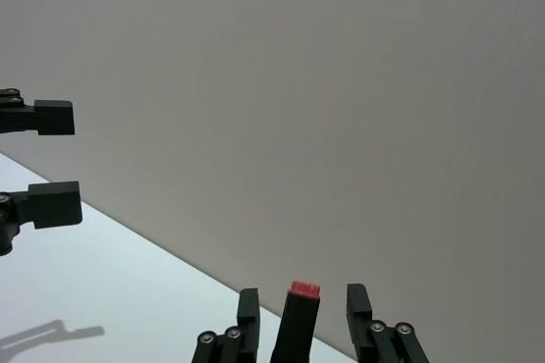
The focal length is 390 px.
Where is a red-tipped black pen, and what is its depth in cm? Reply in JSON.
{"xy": [297, 324], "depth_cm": 14.1}
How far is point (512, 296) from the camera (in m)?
0.27
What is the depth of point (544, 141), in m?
0.24
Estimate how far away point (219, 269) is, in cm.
40.4
